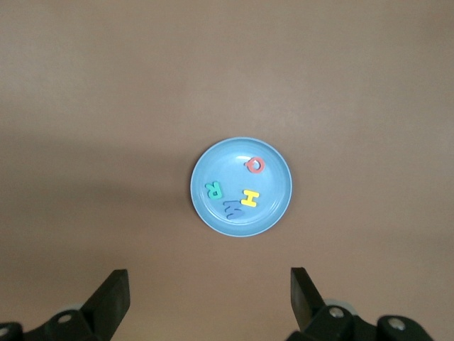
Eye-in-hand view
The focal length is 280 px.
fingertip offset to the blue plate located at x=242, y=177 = Right 2 in, up 0 in, forward 15 in
